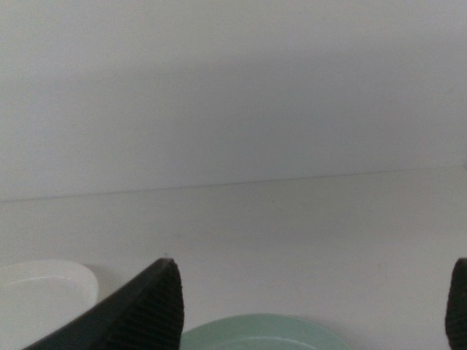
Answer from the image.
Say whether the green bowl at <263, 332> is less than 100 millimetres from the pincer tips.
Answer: No.
